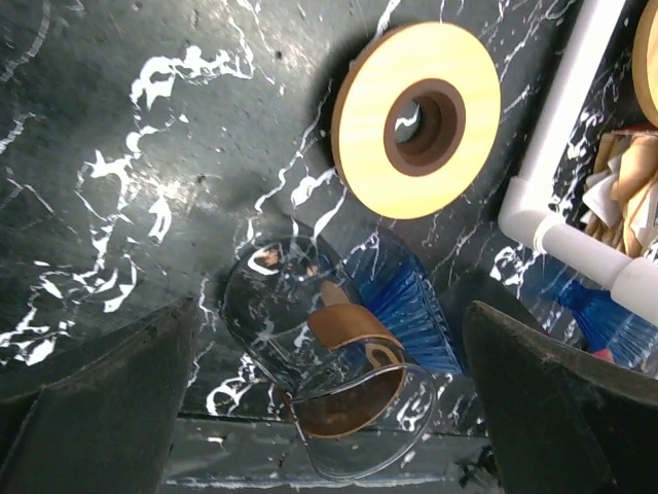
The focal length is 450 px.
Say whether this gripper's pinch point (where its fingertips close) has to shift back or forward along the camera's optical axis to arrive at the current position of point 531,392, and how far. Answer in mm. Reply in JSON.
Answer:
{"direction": "back", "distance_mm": 53}

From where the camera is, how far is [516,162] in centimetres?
36.0

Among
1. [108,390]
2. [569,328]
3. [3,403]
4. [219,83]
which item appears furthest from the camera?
[569,328]

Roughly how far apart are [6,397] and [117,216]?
0.20 metres

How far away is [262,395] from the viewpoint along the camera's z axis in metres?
0.35

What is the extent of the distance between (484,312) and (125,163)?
0.20 m

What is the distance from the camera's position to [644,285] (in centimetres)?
26.9

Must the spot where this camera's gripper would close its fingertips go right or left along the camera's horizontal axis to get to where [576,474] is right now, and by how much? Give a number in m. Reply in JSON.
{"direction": "right", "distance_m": 0.044}

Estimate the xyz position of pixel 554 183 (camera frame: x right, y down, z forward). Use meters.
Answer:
(0.202, -0.056, 0.392)

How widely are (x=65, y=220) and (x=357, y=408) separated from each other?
187mm

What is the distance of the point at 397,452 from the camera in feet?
1.52

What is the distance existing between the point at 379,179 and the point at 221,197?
9.7 centimetres

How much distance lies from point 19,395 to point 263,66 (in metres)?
0.21

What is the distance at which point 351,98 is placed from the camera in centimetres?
24.6

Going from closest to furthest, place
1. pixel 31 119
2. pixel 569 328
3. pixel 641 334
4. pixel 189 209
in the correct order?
pixel 31 119
pixel 189 209
pixel 641 334
pixel 569 328

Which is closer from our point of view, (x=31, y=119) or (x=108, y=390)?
(x=108, y=390)

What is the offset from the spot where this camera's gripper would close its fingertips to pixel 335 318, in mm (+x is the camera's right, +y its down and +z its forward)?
(3, 18, 81)

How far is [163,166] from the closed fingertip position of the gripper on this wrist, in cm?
14.6

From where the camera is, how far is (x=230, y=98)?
244mm

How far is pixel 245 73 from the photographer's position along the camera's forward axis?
0.792ft

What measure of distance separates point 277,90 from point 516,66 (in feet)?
0.60

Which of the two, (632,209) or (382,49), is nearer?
(382,49)

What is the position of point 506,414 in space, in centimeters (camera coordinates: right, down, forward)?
(4.5, 4.2, 11.0)

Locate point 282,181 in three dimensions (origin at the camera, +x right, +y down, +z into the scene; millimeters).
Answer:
(-29, -41, 279)

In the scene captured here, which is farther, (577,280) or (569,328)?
(569,328)

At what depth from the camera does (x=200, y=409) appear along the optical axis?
13.03 inches

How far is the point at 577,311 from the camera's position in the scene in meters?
0.47
